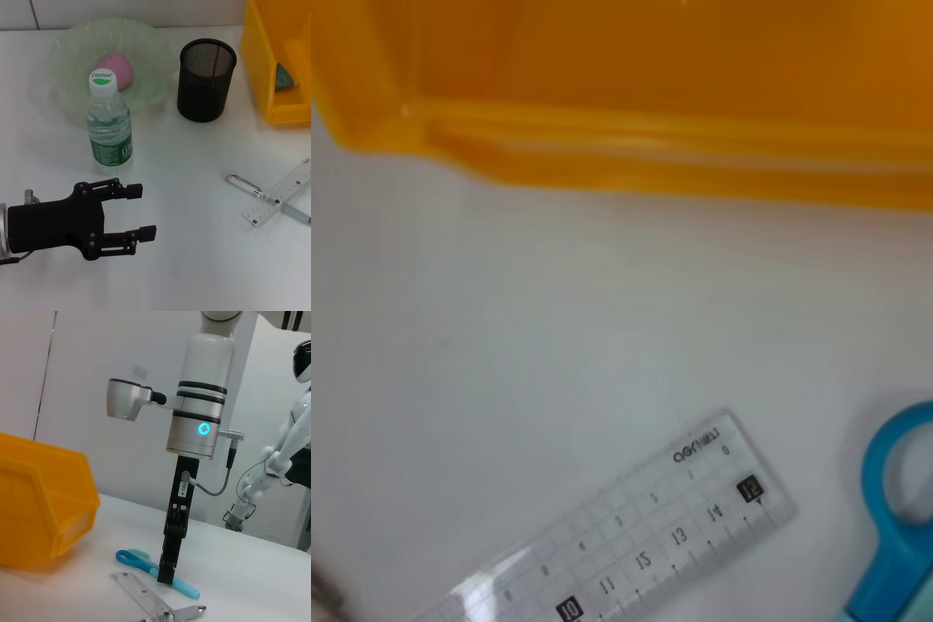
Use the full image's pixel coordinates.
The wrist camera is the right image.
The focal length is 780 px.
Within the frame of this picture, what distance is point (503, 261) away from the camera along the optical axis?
18.8 centimetres

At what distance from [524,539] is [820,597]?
7.1 centimetres

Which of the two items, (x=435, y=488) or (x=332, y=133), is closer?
(x=332, y=133)

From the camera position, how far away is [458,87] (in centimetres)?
14.9

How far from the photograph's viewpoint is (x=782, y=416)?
0.184 metres

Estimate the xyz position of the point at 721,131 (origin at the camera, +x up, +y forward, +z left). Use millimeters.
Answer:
(29, 126, -16)

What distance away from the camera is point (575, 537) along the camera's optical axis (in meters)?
0.186

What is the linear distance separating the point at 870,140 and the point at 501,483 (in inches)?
4.57

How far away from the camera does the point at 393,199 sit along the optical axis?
19.0 cm

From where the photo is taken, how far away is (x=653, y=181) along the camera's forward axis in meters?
0.156

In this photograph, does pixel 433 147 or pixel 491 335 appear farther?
pixel 491 335

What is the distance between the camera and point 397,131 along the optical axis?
129 mm

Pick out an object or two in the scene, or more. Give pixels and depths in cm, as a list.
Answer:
- scissor handles [926, 520]: 18.1 cm
- trash can wall [738, 142]: 12.7 cm

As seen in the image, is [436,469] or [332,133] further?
[436,469]

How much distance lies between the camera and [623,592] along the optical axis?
18.5 centimetres

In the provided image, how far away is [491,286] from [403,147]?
6.3 cm

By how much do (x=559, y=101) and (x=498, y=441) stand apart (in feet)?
0.265

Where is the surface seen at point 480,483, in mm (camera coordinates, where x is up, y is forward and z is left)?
(-41, 189, 34)
